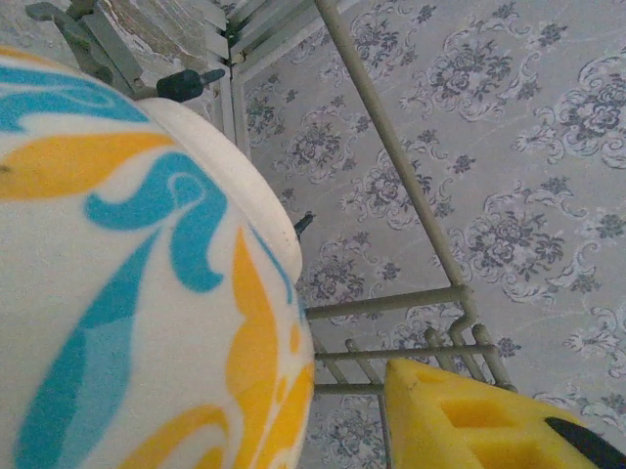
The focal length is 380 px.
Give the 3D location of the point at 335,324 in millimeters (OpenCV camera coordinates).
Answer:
(16, 68, 291)

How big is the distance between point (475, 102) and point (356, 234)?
0.120 meters

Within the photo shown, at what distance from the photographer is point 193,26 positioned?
0.953 ft

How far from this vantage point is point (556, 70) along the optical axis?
0.707ft

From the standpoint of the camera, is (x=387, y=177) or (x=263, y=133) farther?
(x=263, y=133)

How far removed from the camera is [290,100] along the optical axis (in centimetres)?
34.5

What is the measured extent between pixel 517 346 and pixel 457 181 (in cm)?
10.5

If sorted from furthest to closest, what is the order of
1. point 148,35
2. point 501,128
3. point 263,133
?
point 263,133
point 148,35
point 501,128

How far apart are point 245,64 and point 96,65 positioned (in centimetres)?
25.3

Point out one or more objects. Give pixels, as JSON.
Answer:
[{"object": "blue-and-yellow swirl bowl", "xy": [127, 293]}]

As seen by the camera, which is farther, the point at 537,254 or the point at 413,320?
the point at 413,320

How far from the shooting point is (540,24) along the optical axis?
8.74 inches

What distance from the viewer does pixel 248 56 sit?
0.361 m

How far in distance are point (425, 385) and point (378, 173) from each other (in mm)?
221

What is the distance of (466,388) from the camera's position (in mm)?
74

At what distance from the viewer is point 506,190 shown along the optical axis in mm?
227

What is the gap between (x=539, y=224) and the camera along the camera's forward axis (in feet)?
0.704

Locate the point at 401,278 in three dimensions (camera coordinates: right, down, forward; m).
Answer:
(0.060, 0.030, 0.264)
